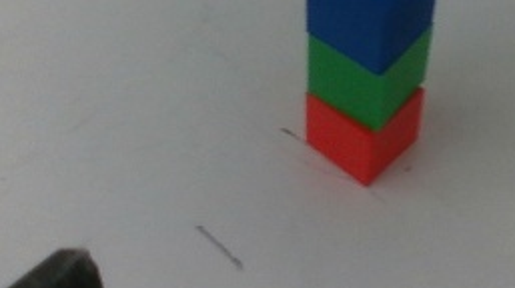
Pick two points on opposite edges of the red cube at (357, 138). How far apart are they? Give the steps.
True span ≈ 6.7 cm
Edges: (307, 141), (417, 135)
Span in the image = sqrt((417 - 307)^2 + (141 - 135)^2) = 110 px
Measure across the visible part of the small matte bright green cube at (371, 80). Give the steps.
True span ≈ 6.5 cm
Edges: (309, 85), (423, 77)
Span in the image = sqrt((423 - 309)^2 + (85 - 77)^2) = 114 px
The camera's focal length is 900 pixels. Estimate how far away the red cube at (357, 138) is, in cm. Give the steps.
Distance = focal length * true span / span in the image = 900 * 6.7 / 110 = 54.8 cm
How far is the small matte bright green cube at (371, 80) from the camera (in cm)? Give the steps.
Distance = focal length * true span / span in the image = 900 * 6.5 / 114 = 51.3 cm
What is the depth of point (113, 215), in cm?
52.7
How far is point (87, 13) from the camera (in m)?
0.63
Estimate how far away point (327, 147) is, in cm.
55.0
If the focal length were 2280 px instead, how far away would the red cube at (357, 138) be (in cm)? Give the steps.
Distance = focal length * true span / span in the image = 2280 * 6.7 / 110 = 138.9 cm
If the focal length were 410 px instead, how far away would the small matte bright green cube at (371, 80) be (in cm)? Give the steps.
Distance = focal length * true span / span in the image = 410 * 6.5 / 114 = 23.4 cm
